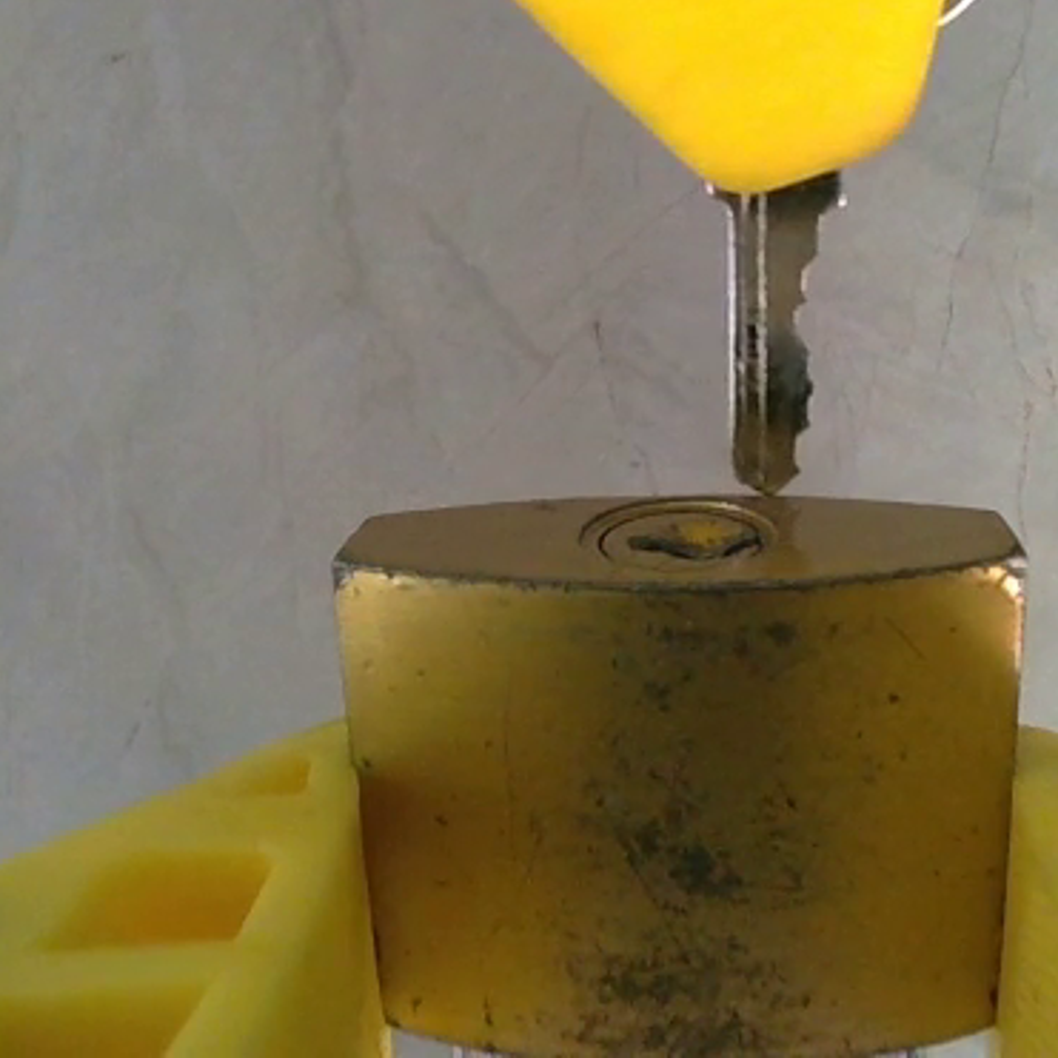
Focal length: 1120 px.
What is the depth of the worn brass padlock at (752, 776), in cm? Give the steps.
True size ≈ 4.5 cm
Opposite edges: (359, 781), (1009, 774)
Size in pixels = √((1009 − 359)² + (781 − 774)²) = 650 px
Distance = focal length × true size ÷ size in pixels = 1120 × 4.5 ÷ 650 = 7.8 cm
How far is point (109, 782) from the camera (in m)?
0.348
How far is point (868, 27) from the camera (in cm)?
6.8
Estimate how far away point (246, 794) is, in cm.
7.7
